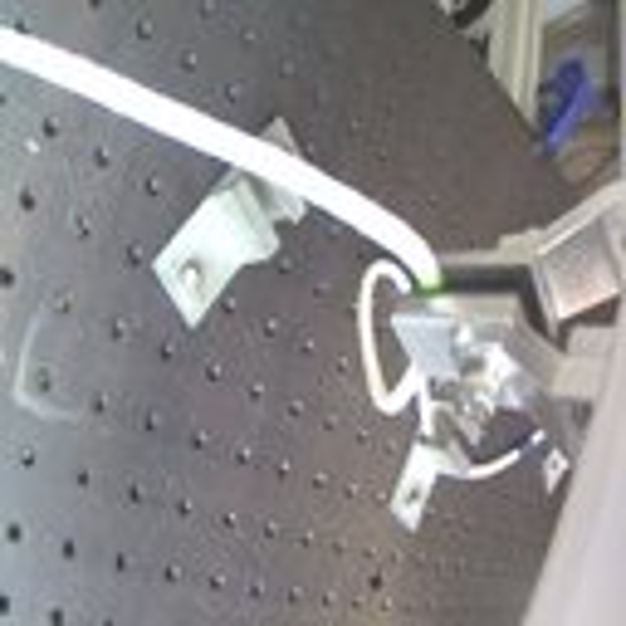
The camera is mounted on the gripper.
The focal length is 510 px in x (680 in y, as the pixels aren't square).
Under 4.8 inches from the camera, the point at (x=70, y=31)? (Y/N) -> N
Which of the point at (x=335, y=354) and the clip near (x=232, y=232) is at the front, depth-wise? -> The clip near (x=232, y=232)
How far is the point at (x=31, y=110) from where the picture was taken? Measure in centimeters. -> 18.0 centimeters
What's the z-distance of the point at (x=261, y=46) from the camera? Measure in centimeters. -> 24.6 centimeters
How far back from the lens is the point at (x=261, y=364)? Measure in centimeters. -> 24.6 centimeters
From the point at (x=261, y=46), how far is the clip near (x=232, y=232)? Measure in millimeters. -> 77 millimeters
